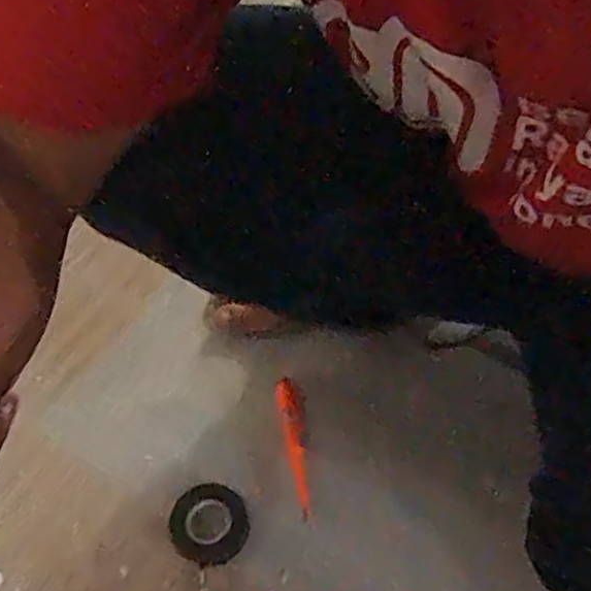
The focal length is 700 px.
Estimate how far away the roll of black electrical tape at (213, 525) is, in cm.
61.1
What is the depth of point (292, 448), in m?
0.636
